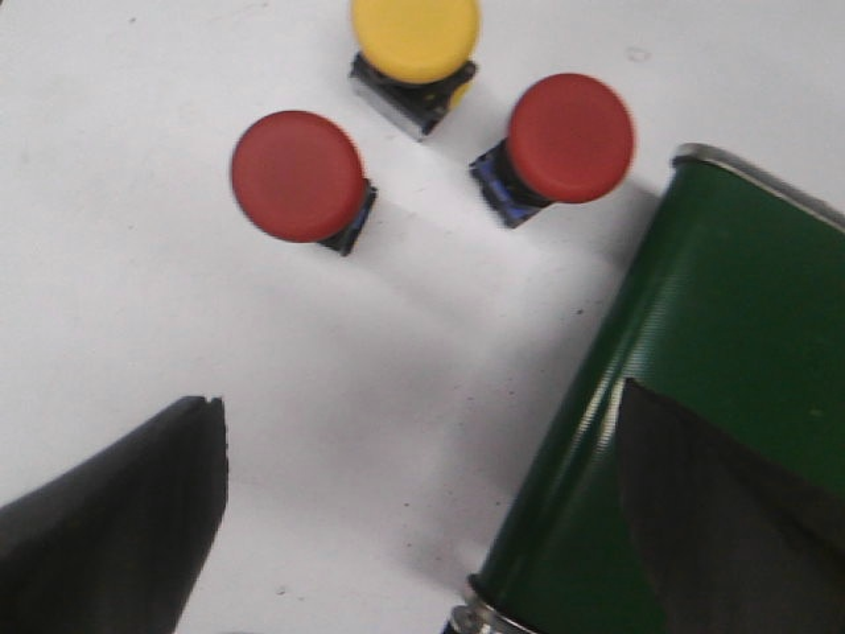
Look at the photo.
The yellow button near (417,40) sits 19 centimetres from the camera.
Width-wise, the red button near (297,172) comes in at 4 centimetres.
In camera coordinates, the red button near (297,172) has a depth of 19 centimetres.
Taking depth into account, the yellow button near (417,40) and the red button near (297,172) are 5 centimetres apart.
